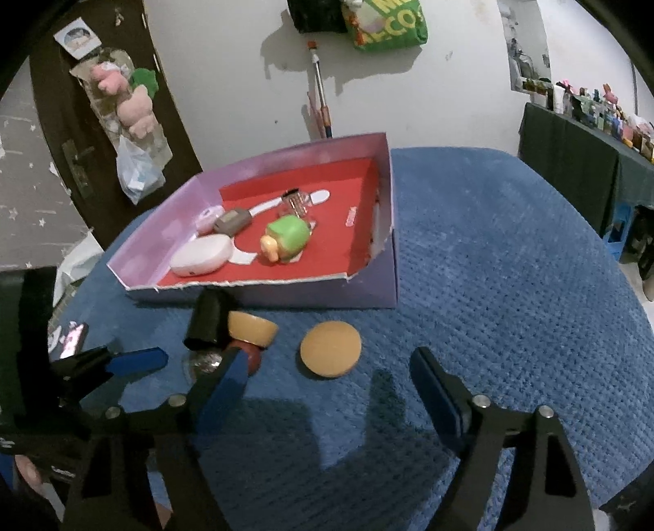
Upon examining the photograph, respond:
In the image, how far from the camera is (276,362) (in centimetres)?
16.7

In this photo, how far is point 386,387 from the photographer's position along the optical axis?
0.449 feet

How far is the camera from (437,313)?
0.533ft

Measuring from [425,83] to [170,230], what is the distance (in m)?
1.195

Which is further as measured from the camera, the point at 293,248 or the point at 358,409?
the point at 293,248

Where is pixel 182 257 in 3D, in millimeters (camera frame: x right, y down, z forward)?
(-165, -30, 252)

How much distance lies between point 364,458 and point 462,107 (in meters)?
1.364

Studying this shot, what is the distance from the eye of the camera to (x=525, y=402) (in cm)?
10.1

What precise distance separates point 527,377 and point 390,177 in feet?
0.545

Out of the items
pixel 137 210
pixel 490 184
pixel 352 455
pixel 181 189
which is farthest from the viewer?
pixel 137 210

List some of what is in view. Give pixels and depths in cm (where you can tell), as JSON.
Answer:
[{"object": "tan disc", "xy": [331, 347], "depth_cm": 14.8}, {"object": "box", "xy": [384, 188]}, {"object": "round blue-covered table", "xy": [511, 253], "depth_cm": 18.0}, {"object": "phone", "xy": [72, 339]}]

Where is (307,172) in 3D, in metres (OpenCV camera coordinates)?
(-0.028, -0.155, 0.324)

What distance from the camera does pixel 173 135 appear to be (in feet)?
3.217

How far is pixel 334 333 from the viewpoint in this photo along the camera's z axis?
0.154 m

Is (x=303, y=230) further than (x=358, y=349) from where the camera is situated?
Yes

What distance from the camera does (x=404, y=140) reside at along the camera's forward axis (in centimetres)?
105.2

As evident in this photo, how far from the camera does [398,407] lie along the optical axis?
0.127m

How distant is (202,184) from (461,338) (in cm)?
42.7
